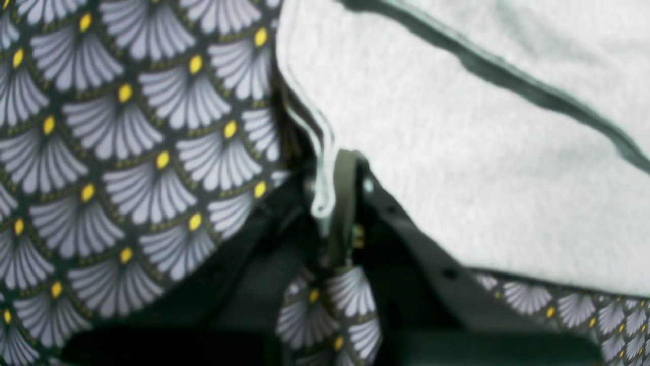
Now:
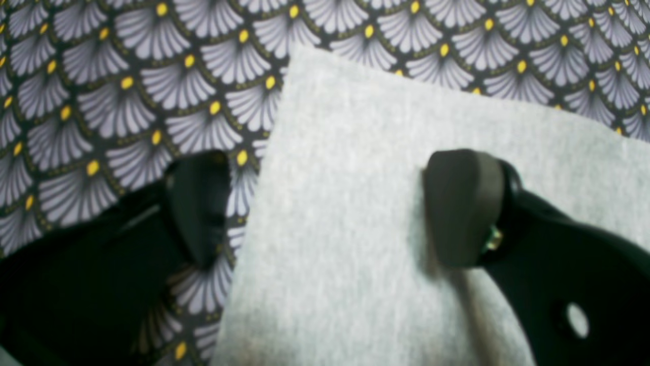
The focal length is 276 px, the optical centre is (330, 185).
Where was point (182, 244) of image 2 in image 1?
on the gripper
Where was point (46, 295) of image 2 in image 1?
on the gripper
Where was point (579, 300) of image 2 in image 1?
on the gripper
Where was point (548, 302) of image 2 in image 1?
on the gripper
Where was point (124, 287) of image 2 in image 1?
on the gripper
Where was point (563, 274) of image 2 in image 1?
on the gripper
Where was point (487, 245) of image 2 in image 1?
on the gripper
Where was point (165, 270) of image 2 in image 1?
on the gripper
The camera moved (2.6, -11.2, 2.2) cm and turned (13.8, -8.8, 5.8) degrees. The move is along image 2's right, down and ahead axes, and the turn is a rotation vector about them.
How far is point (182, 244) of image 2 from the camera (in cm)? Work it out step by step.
Same point in image 1: it moves with the camera, so can't triangulate
Estimated depth ≈ 7.4 cm
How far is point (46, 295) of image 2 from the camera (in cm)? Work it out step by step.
Same point in image 1: it moves with the camera, so can't triangulate
Estimated depth ≈ 4.6 cm
